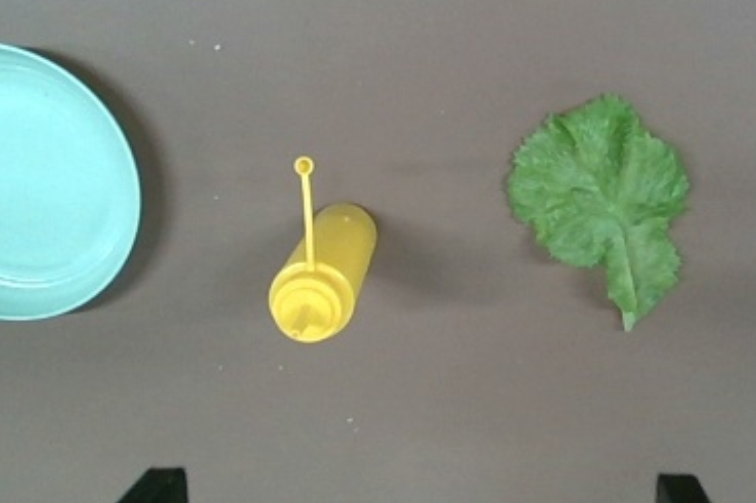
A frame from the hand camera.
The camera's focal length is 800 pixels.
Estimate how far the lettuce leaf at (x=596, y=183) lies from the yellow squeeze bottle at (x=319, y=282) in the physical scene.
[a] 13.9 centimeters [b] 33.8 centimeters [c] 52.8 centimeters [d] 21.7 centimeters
d
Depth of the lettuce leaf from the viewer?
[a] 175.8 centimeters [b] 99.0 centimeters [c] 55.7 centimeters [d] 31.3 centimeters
c
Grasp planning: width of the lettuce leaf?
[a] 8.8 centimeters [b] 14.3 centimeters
b
